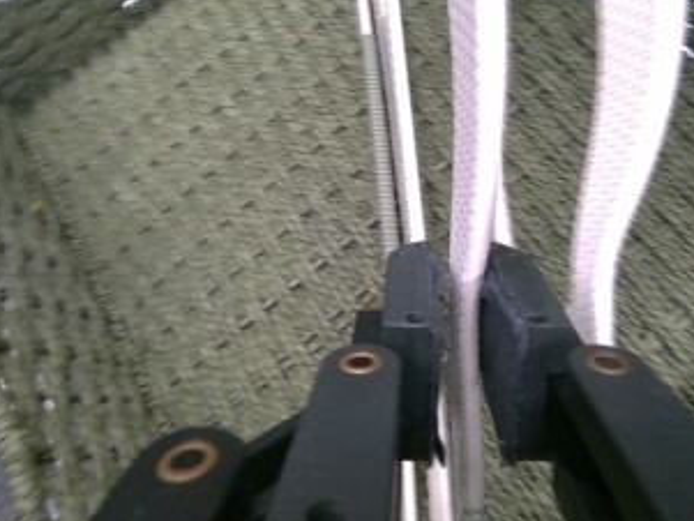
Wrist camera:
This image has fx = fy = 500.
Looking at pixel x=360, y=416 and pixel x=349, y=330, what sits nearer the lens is pixel x=360, y=416.
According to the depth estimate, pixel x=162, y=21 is 11 inches from the camera.
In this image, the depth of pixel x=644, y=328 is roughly 6 inches.
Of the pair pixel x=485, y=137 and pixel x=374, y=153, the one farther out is pixel x=374, y=153.
